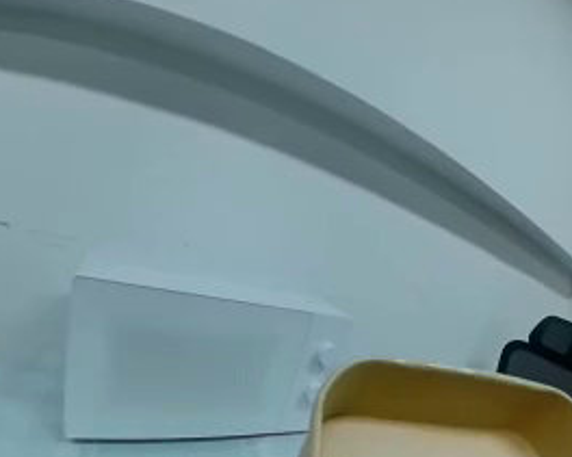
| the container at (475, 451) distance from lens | 12.6cm |
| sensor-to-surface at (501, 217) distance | 123.2cm |
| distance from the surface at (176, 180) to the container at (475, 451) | 78.5cm |
